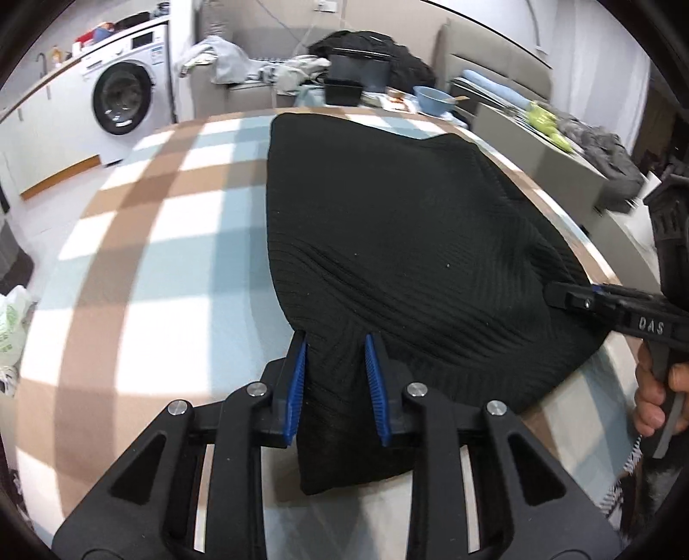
Prompt: closer one? the spot at pixel 206,283 / the spot at pixel 440,105
Response: That would be the spot at pixel 206,283.

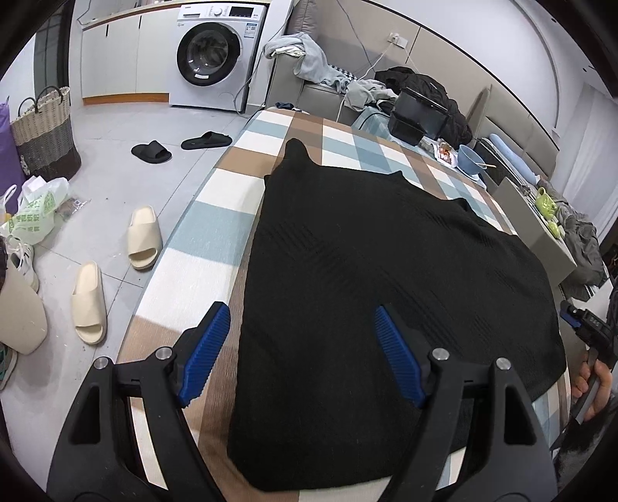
Prompt: closer one? the spot at pixel 455,158 / the spot at pixel 197,64
Response: That would be the spot at pixel 455,158.

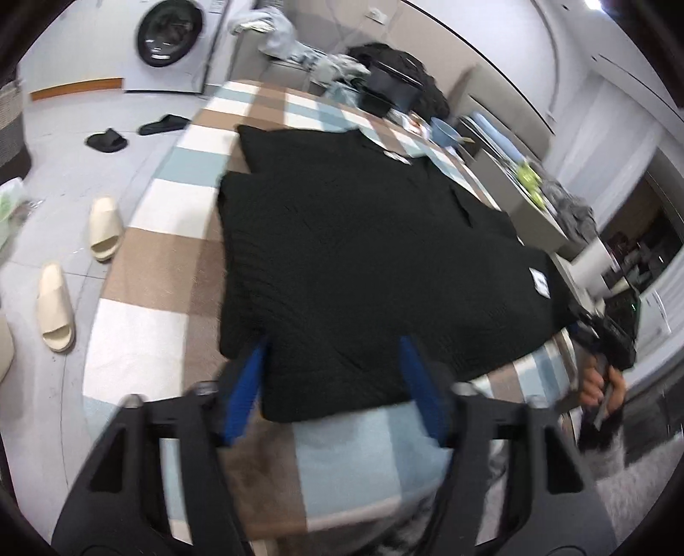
Prompt: closer one? the spot at pixel 505,92 / the spot at pixel 327,391
Response: That would be the spot at pixel 327,391.

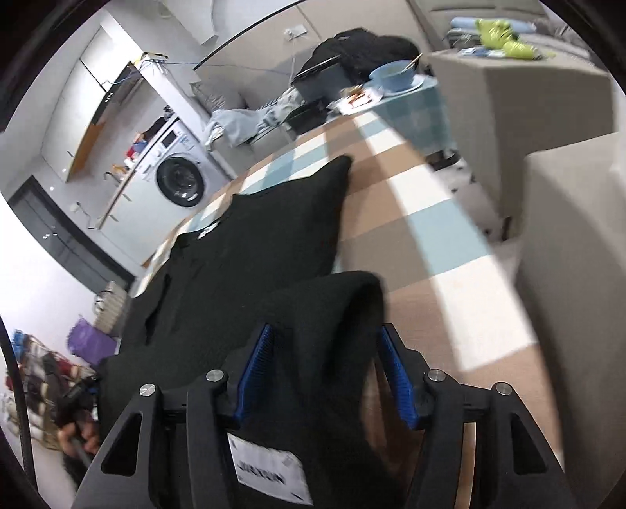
Prompt: closer one? the spot at pixel 517,360 / the spot at pixel 322,100
Response: That would be the spot at pixel 517,360.

